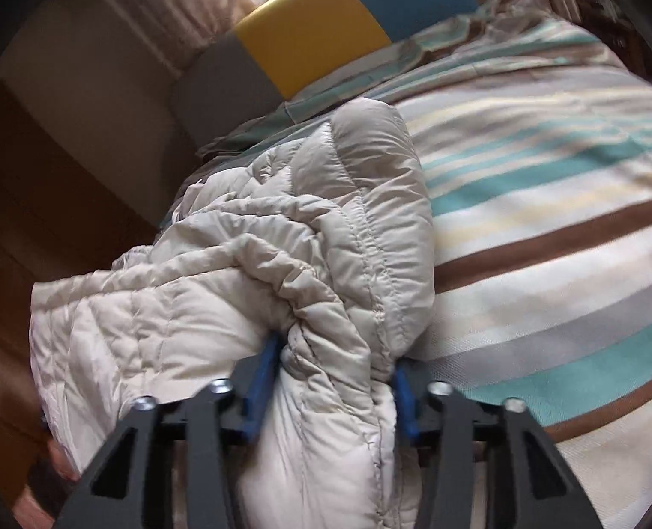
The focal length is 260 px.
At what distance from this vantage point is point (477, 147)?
0.171m

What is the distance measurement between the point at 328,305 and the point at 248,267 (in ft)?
0.143

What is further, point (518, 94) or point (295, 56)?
point (295, 56)

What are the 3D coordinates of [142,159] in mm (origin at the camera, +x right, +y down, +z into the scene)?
(-1036, -608, 1153)

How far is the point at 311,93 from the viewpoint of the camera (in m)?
0.673

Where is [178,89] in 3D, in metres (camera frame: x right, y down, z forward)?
(-0.551, -0.665, 0.718)

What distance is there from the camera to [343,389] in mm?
89

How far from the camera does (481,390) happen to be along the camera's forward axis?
92 mm

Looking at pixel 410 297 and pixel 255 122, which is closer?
pixel 410 297

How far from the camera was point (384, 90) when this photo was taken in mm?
436

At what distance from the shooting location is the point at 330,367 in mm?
93

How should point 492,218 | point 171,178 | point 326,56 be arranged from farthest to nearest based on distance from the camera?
point 171,178
point 326,56
point 492,218

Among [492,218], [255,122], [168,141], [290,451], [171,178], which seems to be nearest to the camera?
[290,451]

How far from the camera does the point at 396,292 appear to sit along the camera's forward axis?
0.102 metres

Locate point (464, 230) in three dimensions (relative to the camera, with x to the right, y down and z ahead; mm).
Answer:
(83, -21, 143)

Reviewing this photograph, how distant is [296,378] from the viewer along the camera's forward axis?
3.91 inches

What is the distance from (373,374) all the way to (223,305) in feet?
0.247

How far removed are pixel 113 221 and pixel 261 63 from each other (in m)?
1.341

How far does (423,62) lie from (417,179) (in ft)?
2.203

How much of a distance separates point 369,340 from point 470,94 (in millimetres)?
262

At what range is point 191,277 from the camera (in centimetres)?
12.8

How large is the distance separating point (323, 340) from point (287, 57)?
87.2 cm

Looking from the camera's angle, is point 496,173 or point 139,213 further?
point 139,213
